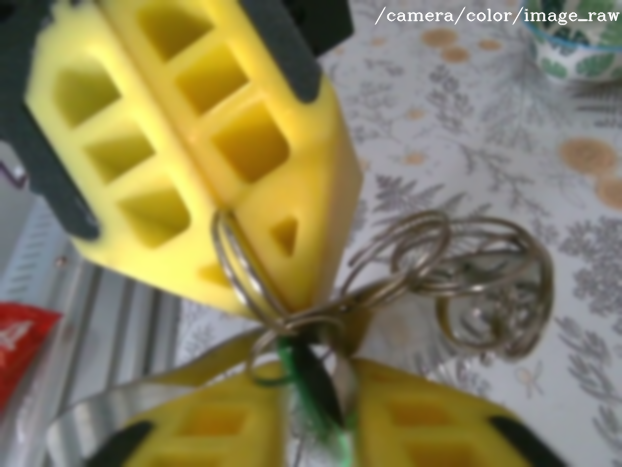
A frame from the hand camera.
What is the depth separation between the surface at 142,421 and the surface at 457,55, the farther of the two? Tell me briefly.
Depth difference is 330 mm.
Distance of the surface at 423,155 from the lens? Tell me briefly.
It's 317 mm away.
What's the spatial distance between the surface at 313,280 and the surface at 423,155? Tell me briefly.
~279 mm
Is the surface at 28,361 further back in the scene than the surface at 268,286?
yes
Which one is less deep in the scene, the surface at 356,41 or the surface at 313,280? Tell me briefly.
It looks like the surface at 313,280 is nearer.
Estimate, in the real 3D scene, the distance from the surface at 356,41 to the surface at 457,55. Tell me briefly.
They're about 118 mm apart.
